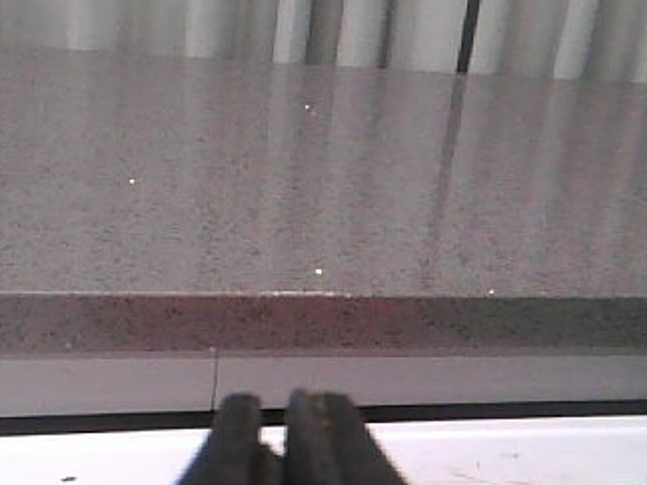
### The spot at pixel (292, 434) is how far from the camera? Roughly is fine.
11 centimeters

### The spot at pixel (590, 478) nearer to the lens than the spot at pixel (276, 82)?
Yes

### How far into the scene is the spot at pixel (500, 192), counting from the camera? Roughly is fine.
83 centimeters

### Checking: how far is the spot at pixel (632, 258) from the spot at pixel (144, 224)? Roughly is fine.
35 centimeters

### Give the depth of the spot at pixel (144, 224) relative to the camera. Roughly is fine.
67 centimeters

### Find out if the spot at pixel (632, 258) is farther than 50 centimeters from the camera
Yes

